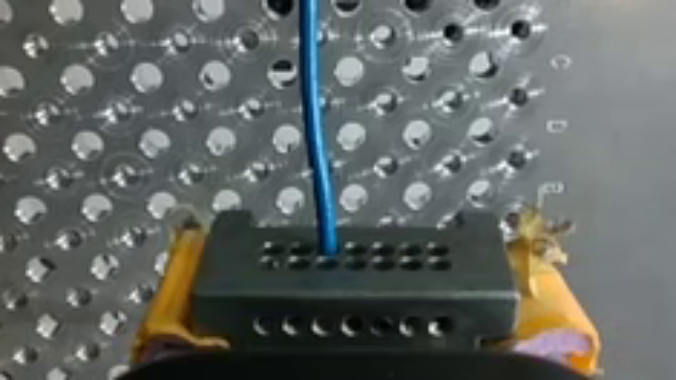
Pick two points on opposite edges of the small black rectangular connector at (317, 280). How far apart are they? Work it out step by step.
Physical span ≈ 4.1 cm
Opposite edges: (197, 280), (513, 280)
Span in pixels = 513 - 197 = 316 px
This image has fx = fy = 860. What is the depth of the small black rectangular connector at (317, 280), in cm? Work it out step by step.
Distance = focal length · physical span / span in pixels = 860 · 4.1 / 316 = 11.2 cm
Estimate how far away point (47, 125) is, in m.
0.262
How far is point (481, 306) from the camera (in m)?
0.111
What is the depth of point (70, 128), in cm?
26.3
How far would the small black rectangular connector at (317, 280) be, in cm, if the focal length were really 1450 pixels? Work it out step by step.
Distance = focal length · physical span / span in pixels = 1450 · 4.1 / 316 = 18.8 cm
